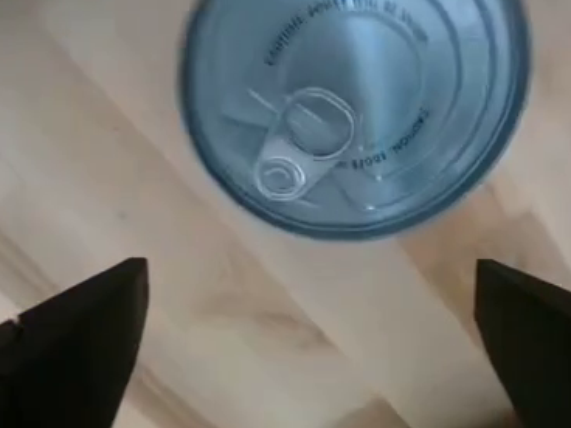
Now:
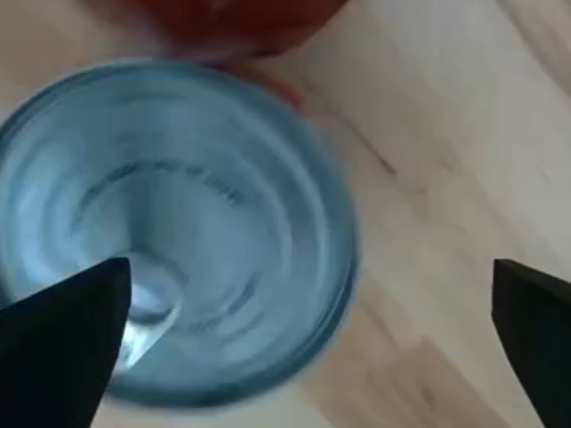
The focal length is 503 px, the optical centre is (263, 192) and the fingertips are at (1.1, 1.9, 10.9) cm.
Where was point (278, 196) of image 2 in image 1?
[462, 27]
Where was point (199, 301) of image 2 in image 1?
[369, 136]
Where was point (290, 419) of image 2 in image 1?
[389, 277]
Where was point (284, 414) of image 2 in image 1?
[386, 274]
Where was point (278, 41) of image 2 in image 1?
out of view
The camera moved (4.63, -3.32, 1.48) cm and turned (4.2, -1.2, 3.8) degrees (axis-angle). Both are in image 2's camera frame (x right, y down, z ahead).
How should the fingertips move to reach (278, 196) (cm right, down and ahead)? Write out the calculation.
Match in image 1: (462, 27)
Lens distortion: small
Corrected for the turn = (462, 27) rotated by (-4.2, 1.2, -3.8) degrees = (460, 53)
Parallax in x = 460 - 278 = 182 px
Pixels from centre = 460 - 263 = 197 px
Depth = (focal length × move right - pixels from centre × move ahead) / parallax = (503 × 4.63 - 197 × 1.48) / 182 = (2328.89 - 291.56) / 182 = 2037.33 / 182 = 11.2 cm
Right of the camera = (x - centre x) × depth / focal length = (278 - 263) × 11.2 / 503 = 0.3 cm
Down from the camera = (y - centre y) × depth / focal length = (196 - 192) × 11.2 / 503 = 0.1 cm
From the fingertips = (right, down, depth) - fingertips = (0.3, 0.1, 11.2) - (1.1, 1.9, 10.9) = (-0.8, -1.8, 0.3) cm
Between the fingers? maybe
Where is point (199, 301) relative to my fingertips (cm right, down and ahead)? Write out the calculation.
Match in image 1: (369, 136)
Lens distortion: small
Corrected for the turn = (369, 136) rotated by (-4.2, 1.2, -3.8) degrees = (377, 166)
Parallax in x = 377 - 199 = 178 px
Pixels from centre = 377 - 263 = 114 px
Depth = (focal length × move right - pixels from centre × move ahead) / parallax = (503 × 4.63 - 114 × 1.48) / 178 = (2328.89 - 168.72) / 178 = 2160.17 / 178 = 12.1 cm
Right of the camera = (x - centre x) × depth / focal length = (199 - 263) × 12.1 / 503 = -1.5 cm
Down from the camera = (y - centre y) × depth / focal length = (301 - 192) × 12.1 / 503 = 2.6 cm
From the fingertips = (right, down, depth) - fingertips = (-1.5, 2.6, 12.1) - (1.1, 1.9, 10.9) = (-2.6, 0.7, 1.2) cm
Between the fingers? maybe
